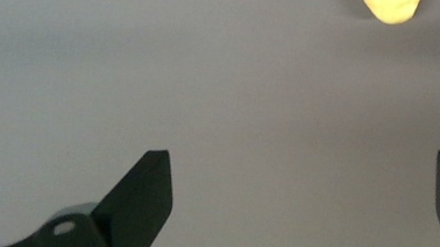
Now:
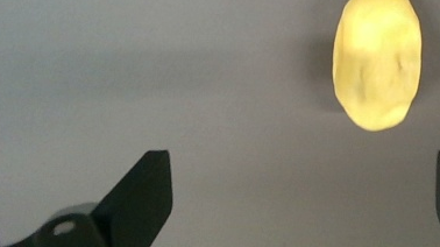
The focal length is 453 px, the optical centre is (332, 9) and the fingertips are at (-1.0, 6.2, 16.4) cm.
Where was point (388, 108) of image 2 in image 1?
[402, 4]
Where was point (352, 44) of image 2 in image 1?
out of view
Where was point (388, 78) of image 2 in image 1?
out of view
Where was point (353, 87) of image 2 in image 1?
out of view
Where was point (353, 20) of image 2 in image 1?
out of view
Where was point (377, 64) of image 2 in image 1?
out of view
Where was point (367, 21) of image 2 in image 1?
out of view
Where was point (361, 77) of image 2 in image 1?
out of view
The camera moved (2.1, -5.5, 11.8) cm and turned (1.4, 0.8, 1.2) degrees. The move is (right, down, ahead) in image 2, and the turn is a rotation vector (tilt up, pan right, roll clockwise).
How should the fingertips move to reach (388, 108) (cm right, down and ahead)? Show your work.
In image 1: (402, 4)
Lens distortion: small
Corrected for the turn = (402, 4) rotated by (-1.4, -0.8, -1.2) degrees = (396, 14)
Disparity in y = 14 - 108 = -94 px
Pixels from centre = 14 - 9 = 5 px
Depth = (focal length × move down - pixels from centre × move ahead) / disparity = (453 × (-5.5) - 5 × 11.8) / (-94) = (-2491.5 - 59) / (-94) = -2550.5 / (-94) = 27.1 cm
Right of the camera = (x - centre x) × depth / focal length = (388 - 332) × 27.1 / 453 = 3.4 cm
Down from the camera = (y - centre y) × depth / focal length = (108 - 9) × 27.1 / 453 = 5.9 cm
From the fingertips = (right, down, depth) - fingertips = (3.4, 5.9, 27.1) - (-1.0, 6.2, 16.4) = (4.4, -0.3, 10.7) cm
Between the fingers? no
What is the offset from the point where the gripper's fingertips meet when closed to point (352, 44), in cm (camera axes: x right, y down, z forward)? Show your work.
In image 1: out of view, so can't triangulate
Estimated depth ≈ 26.2 cm
Right of the camera = (x - centre x) × depth / focal length = (352 - 332) × 26.2 / 453 = 1.2 cm
Down from the camera = (y - centre y) × depth / focal length = (44 - 9) × 26.2 / 453 = 2.0 cm
From the fingertips = (right, down, depth) - fingertips = (1.2, 2.0, 26.2) - (-1.0, 6.2, 16.4) = (2.2, -4.2, 9.8) cm
Between the fingers? no
